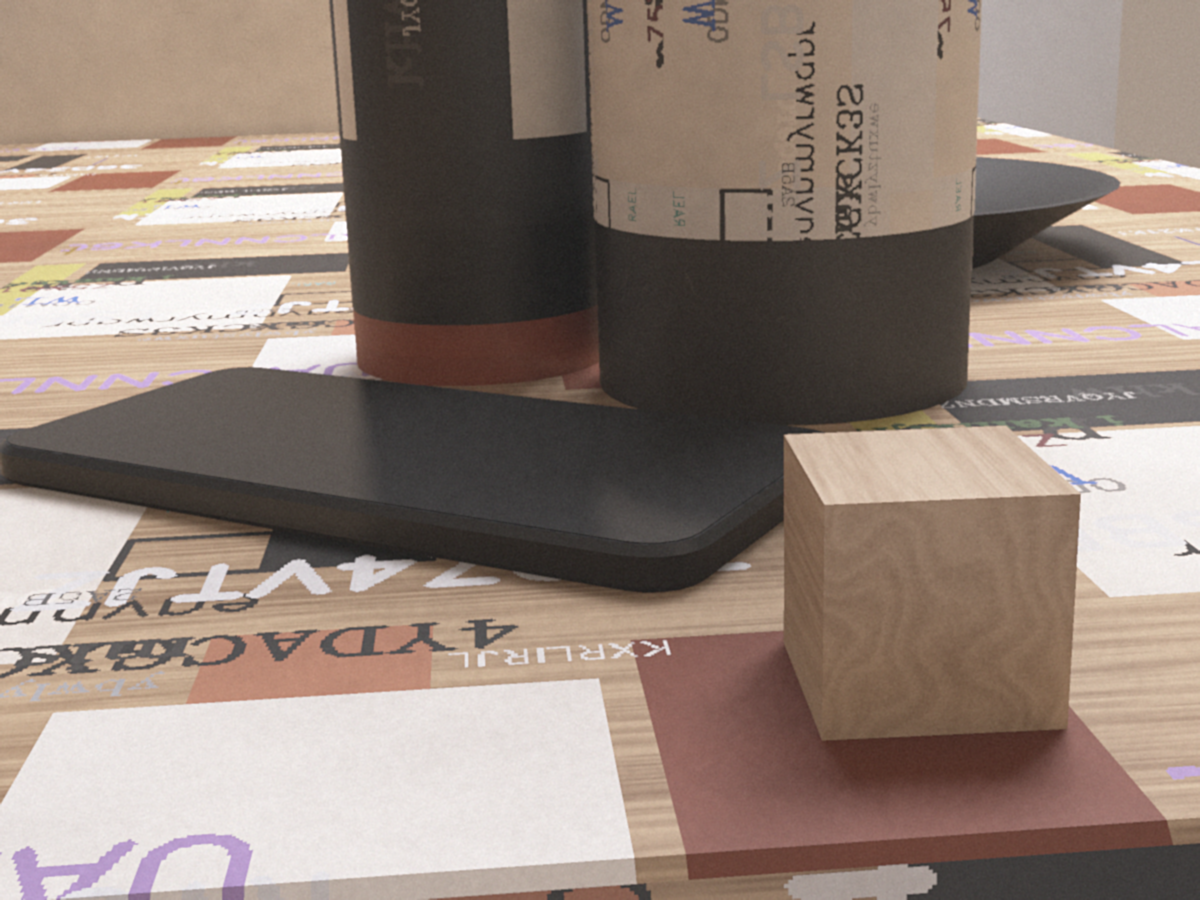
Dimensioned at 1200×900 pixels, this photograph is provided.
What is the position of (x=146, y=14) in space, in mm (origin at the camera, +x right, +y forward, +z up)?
(-319, 1103, 307)

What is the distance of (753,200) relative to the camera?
1.066 feet

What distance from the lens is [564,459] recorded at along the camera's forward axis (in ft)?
0.947

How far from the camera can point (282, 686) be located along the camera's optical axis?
0.216 metres

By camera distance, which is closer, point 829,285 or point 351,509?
point 351,509

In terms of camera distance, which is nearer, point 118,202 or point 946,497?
point 946,497

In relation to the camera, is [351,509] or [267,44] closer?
[351,509]

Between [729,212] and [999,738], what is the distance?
0.159 metres

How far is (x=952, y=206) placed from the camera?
339mm

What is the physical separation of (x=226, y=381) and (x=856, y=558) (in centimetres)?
20.6

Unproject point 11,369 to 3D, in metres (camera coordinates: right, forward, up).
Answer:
(-0.155, 0.414, 0.021)

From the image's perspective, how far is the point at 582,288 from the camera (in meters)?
0.388

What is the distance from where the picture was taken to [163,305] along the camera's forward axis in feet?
1.627

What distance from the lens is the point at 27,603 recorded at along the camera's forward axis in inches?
9.82

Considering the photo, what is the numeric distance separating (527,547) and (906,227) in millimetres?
126

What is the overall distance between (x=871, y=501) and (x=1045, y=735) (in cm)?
3.8

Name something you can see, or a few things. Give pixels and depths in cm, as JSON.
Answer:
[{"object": "phone", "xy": [430, 472], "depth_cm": 28.3}]

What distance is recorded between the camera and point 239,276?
545 mm
